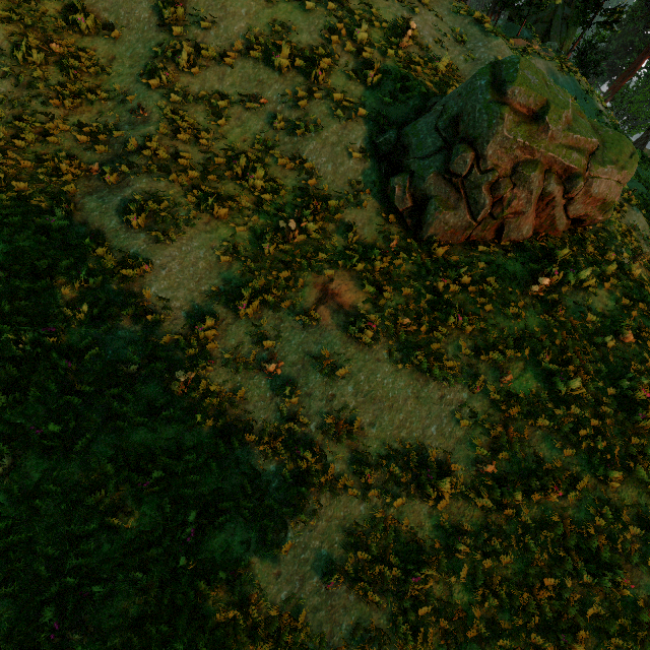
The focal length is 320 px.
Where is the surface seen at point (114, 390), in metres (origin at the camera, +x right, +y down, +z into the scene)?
(-4.04, 1.26, 6.23)

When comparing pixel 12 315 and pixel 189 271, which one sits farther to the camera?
pixel 189 271

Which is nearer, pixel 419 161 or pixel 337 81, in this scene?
pixel 419 161

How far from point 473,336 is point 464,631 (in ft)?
19.2

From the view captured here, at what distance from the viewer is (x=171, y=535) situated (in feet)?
19.5

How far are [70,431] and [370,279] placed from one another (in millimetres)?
6646

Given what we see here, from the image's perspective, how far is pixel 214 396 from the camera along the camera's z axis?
23.0ft

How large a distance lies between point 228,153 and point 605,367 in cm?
1067

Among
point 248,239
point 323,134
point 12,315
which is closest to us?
point 12,315

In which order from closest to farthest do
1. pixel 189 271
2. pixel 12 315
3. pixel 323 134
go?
pixel 12 315 < pixel 189 271 < pixel 323 134

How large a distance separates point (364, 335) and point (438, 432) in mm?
2660

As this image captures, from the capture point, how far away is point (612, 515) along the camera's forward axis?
6.62 m

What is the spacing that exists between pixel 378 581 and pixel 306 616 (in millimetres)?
1514

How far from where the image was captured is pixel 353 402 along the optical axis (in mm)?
7086

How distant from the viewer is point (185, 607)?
5.73m

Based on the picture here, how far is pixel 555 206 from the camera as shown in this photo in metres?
8.09

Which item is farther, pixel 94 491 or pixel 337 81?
pixel 337 81

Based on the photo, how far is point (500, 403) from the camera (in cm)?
721

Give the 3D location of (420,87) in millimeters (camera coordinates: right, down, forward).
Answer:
(2872, -7097, 9727)

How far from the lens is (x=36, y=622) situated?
4992 mm

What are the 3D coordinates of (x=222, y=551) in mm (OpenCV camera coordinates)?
(-1957, 4352, 6230)

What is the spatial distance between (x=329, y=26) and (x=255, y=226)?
6.50 meters

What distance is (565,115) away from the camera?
7266 mm
